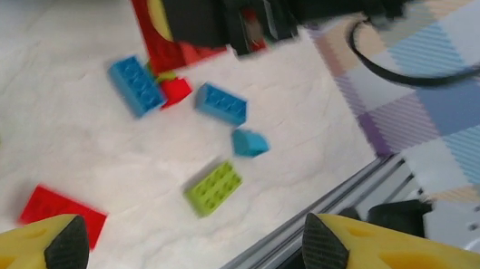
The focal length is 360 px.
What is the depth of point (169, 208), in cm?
36.2
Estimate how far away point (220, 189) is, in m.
0.38
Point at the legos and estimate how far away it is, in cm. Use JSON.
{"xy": [216, 187], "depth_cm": 38.1}
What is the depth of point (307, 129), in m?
0.53
